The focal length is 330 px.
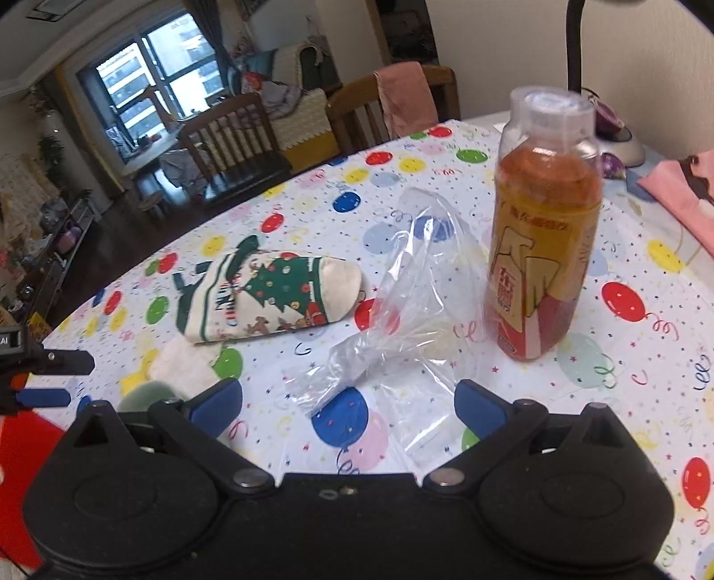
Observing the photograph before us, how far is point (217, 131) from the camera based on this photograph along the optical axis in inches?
55.96

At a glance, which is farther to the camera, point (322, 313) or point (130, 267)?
point (130, 267)

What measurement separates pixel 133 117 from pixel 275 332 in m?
5.03

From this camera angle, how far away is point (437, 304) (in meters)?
0.21

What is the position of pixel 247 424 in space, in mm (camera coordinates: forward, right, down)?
(254, -84, 98)

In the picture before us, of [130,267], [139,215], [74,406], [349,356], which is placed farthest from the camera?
[139,215]

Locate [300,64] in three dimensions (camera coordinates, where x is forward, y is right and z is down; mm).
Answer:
(1457, -272, -1313)

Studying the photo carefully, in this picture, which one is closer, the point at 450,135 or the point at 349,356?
the point at 349,356

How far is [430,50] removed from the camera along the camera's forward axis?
238.5 centimetres

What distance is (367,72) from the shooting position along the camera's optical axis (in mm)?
1606

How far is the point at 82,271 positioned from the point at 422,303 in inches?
137.18

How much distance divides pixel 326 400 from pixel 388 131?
89.2 cm

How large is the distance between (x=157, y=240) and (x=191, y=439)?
2.65 metres

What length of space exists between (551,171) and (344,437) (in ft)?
0.69

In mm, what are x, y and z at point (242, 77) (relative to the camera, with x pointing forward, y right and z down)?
(2914, -1192, -2513)

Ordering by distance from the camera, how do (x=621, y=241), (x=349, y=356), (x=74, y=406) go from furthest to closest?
1. (x=74, y=406)
2. (x=621, y=241)
3. (x=349, y=356)

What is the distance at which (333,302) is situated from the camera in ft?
0.92

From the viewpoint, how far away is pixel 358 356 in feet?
0.77

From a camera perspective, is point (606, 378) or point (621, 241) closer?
point (606, 378)

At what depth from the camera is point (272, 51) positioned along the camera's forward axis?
201.9 cm

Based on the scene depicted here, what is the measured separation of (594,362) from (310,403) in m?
0.22

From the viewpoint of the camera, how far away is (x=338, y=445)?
0.22m

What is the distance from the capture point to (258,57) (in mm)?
2494
